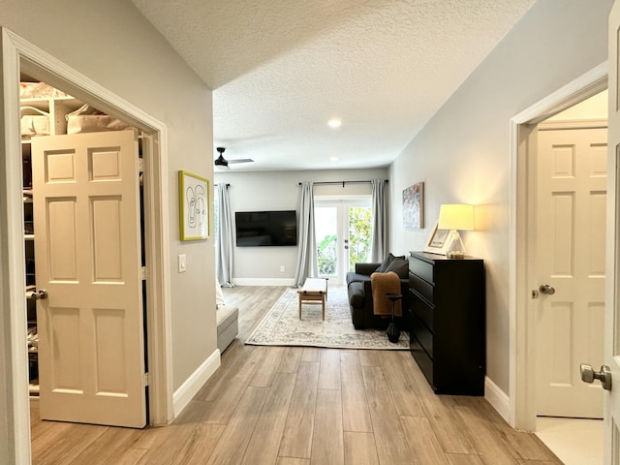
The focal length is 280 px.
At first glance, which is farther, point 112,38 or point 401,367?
point 401,367

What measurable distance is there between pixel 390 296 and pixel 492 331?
1.20 m

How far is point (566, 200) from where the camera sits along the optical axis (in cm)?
187

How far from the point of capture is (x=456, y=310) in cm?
222

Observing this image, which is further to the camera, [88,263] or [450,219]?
[450,219]

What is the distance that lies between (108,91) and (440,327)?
269 cm

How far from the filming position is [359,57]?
2.16 metres

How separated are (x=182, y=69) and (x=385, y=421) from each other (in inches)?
117

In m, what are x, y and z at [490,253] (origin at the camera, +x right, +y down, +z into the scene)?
(1.40, 0.16, 2.13)

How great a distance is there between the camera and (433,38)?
6.37ft

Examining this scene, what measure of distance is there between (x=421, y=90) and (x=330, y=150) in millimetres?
2247

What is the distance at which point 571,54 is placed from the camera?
138cm

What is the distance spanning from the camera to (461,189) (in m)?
2.62

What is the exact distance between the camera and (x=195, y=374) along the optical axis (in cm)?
225

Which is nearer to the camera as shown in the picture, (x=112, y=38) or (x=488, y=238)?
(x=112, y=38)

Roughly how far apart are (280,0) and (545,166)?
2.01m

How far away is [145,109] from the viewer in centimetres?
170

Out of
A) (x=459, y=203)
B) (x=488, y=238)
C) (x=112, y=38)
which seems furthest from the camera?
(x=459, y=203)

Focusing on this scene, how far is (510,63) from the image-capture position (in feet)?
6.13

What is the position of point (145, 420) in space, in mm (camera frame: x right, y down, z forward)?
(-1108, 1271, 1855)

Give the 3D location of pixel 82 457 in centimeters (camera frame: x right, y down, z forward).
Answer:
(-133, 132, 161)

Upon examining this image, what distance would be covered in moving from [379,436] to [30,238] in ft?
9.51

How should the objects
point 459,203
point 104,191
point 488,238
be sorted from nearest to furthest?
point 104,191 → point 488,238 → point 459,203
